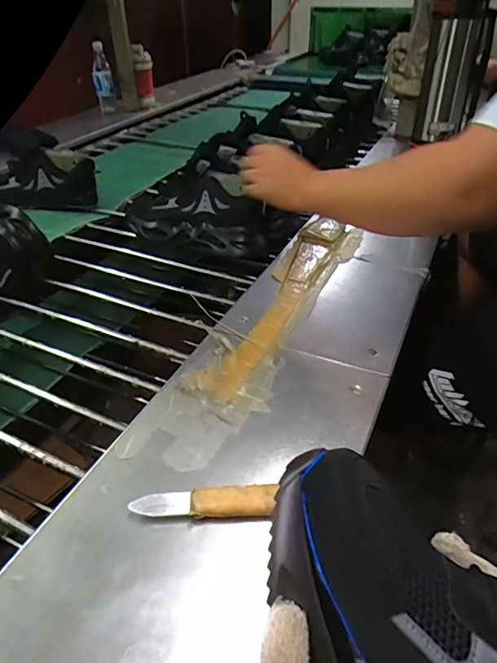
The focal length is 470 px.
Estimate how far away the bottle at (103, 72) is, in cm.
161.8
